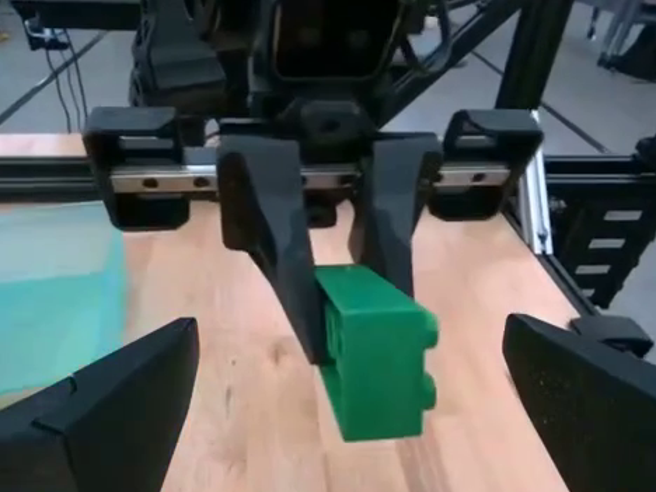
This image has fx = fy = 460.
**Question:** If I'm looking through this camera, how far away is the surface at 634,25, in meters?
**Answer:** 3.770 m

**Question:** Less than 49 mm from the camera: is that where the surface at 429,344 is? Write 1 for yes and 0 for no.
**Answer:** 0

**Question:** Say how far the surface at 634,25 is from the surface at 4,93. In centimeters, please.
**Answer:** 477.5 cm

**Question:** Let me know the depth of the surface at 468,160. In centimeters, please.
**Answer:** 20.4 cm

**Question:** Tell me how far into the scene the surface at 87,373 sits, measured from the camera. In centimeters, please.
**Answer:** 7.4 cm

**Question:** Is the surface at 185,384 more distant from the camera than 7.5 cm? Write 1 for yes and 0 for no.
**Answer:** 1

